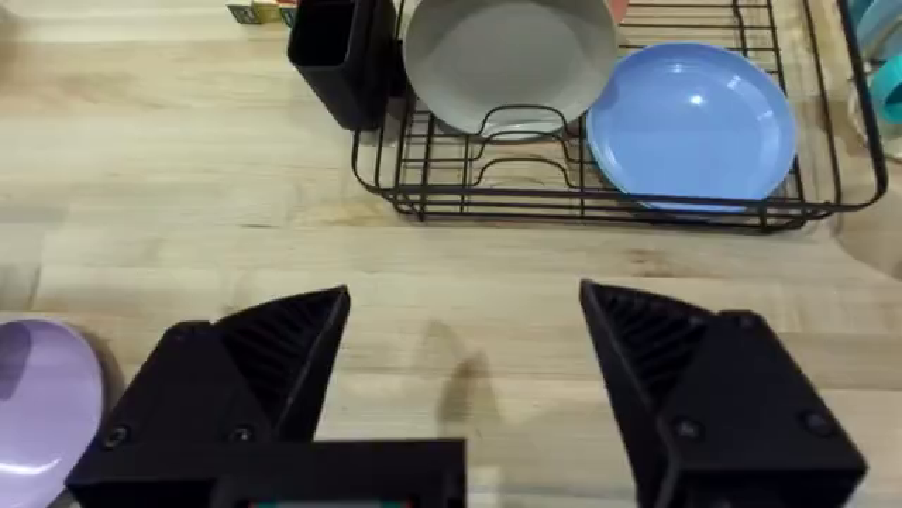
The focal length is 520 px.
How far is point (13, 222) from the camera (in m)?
0.528
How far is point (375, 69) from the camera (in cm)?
46.5
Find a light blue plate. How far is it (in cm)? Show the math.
Location: (692, 127)
Edge pixels: (587, 115), (795, 125)
Size in pixels = sqrt((795 - 587)^2 + (125 - 115)^2) = 208 px
Real size ≈ 17.8 cm
Depth = focal length * real size / size in pixels = 520 * 17.8 / 208 = 44.5 cm
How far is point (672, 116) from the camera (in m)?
0.481
